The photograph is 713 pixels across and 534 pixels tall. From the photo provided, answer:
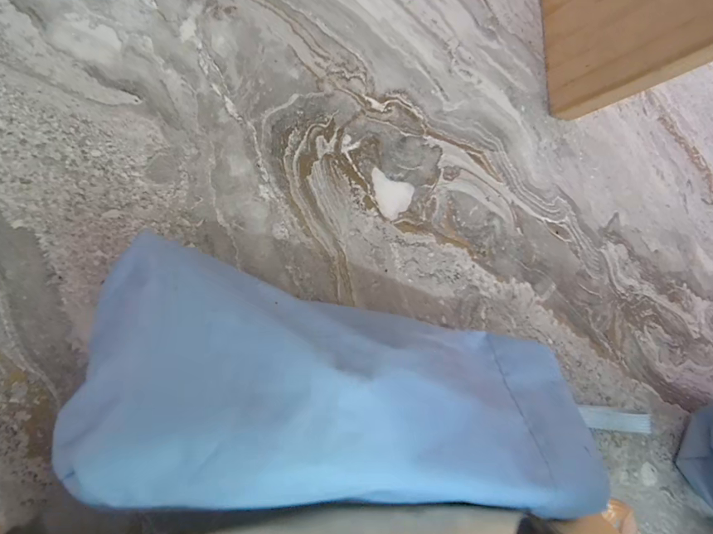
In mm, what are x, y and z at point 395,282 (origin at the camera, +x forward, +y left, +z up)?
(233, -14, -5)

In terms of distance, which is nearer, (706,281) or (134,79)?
(134,79)

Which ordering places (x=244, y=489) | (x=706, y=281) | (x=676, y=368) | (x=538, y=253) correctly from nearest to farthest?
(x=244, y=489)
(x=538, y=253)
(x=676, y=368)
(x=706, y=281)

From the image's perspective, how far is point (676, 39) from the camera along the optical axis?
0.236 meters

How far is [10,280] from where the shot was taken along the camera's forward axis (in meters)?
0.162

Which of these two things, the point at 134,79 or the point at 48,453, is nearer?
the point at 48,453

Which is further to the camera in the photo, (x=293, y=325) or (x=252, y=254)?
(x=252, y=254)

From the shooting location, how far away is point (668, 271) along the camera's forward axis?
31.7 centimetres

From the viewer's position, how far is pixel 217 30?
20.5 centimetres

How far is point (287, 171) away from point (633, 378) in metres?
0.196

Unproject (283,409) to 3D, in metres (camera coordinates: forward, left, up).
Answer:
(0.143, 0.020, -0.034)

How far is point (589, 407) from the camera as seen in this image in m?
0.273

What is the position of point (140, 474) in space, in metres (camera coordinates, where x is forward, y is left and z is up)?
(0.130, 0.052, -0.046)

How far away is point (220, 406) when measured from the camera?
0.136m

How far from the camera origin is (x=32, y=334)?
0.163 metres

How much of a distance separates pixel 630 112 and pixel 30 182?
0.975ft

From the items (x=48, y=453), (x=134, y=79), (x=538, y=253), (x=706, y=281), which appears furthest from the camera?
(x=706, y=281)

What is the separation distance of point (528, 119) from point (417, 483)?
183mm

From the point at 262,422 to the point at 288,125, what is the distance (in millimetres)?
117

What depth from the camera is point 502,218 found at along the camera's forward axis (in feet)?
0.869

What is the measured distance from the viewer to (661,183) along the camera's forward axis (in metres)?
0.324

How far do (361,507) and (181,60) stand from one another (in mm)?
154

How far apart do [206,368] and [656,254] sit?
26.3 centimetres
